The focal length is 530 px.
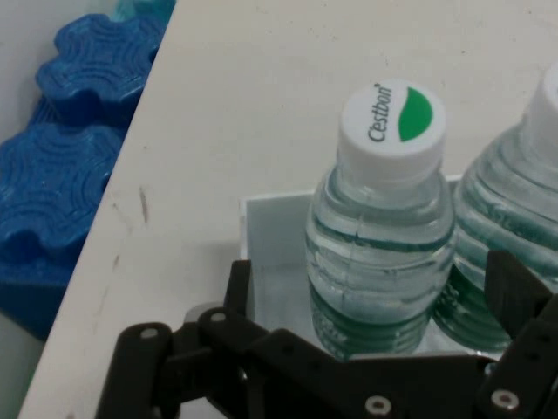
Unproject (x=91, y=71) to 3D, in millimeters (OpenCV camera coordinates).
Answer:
(-180, -131, 507)

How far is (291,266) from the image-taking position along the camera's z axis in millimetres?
334

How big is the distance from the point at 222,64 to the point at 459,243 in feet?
1.006

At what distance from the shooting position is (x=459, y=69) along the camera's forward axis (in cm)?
43.0

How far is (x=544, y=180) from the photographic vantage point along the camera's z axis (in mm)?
180

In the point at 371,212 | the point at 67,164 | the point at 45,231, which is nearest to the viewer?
the point at 371,212

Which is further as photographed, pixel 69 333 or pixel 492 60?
pixel 492 60

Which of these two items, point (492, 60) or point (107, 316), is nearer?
point (107, 316)

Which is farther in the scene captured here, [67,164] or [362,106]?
[67,164]

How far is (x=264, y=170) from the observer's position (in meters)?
0.387

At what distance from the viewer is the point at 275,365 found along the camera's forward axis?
0.109 meters

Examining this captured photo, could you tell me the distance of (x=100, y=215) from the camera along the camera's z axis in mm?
377

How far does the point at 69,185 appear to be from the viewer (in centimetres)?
43.1

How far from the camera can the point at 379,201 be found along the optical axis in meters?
0.171

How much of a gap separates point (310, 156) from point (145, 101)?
0.495 feet

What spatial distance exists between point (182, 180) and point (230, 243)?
0.068 meters

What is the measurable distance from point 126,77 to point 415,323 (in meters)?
0.380

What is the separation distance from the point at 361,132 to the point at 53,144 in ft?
1.231

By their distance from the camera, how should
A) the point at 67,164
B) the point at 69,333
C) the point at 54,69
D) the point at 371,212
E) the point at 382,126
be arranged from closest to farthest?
the point at 382,126
the point at 371,212
the point at 69,333
the point at 67,164
the point at 54,69

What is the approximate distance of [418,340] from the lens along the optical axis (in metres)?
0.258

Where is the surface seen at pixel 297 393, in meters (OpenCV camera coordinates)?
(0.004, 0.037, 0.105)

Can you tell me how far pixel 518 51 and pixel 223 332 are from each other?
0.403 meters

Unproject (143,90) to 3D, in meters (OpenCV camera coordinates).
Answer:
(-0.126, -0.110, 0.491)
